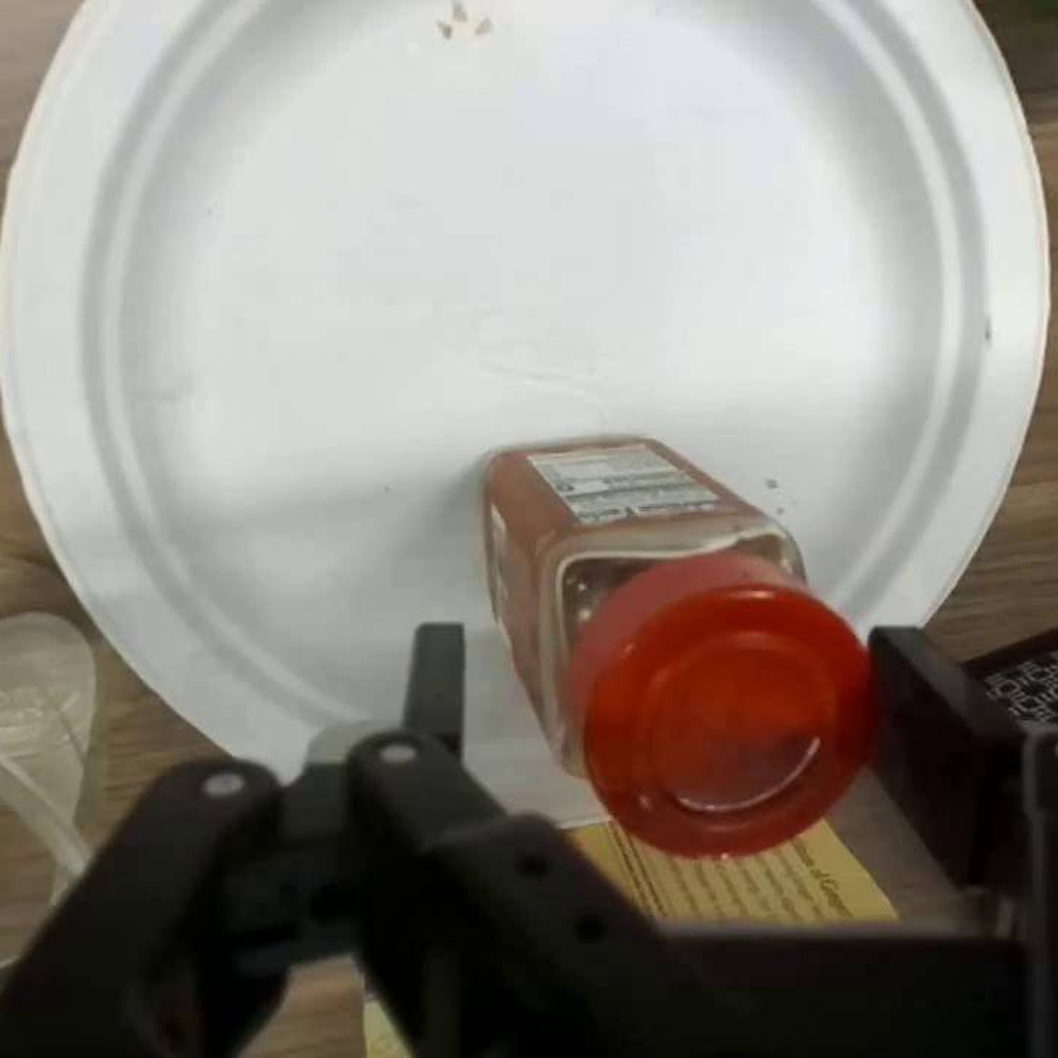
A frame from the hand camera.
distance camera the cap at 719,670
(1) 25.3 cm
(2) 43.4 cm
(3) 74.4 cm
(4) 14.8 cm
(4) 14.8 cm
Is the cap at 719,670 more than 7 cm in width?
(1) No
(2) Yes
(1) No
What's the range from the camera to the white plate at 404,237?
(1) 45.8 cm
(2) 23.0 cm
(2) 23.0 cm
